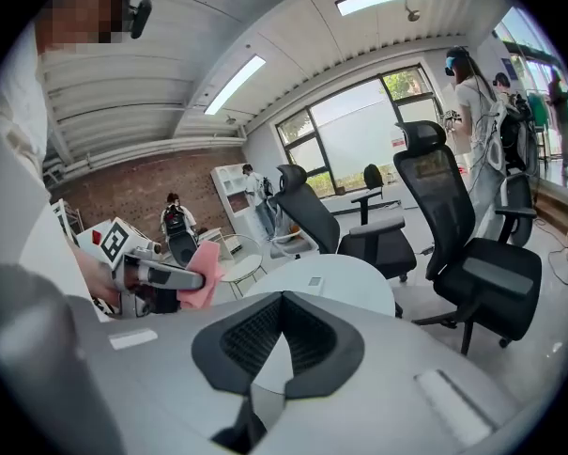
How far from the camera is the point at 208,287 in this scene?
7.49 inches

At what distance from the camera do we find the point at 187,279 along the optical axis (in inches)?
6.79

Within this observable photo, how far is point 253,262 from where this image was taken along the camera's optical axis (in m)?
1.272

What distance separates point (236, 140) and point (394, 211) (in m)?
3.847

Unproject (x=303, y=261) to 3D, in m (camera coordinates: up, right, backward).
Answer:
(-0.148, 0.085, -0.597)

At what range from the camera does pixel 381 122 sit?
6.615 feet

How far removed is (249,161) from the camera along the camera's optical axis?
12.073 feet

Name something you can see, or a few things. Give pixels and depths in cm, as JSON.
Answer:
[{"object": "folded pink cloth", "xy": [207, 274], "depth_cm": 19.4}, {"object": "white remote control", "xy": [314, 282], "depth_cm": 43.6}]

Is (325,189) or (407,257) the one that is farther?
(325,189)

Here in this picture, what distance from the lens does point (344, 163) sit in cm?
278.5

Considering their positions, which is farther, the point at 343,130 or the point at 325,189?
the point at 325,189

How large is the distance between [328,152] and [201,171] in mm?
2863

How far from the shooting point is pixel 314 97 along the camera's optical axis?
2250 millimetres

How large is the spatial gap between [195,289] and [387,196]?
3.044 metres

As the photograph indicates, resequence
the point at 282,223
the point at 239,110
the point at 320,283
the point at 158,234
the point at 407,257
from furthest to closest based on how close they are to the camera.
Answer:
1. the point at 239,110
2. the point at 158,234
3. the point at 282,223
4. the point at 407,257
5. the point at 320,283

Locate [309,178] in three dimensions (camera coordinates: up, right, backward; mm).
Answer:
(1233, 636, -3381)

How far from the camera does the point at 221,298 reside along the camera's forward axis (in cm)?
159.2

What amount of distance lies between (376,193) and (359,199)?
0.135 metres
